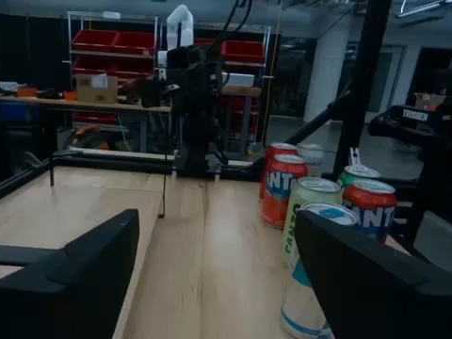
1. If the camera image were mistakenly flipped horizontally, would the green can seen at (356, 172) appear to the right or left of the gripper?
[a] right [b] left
[b]
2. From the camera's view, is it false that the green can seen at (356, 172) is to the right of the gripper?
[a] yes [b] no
[b]
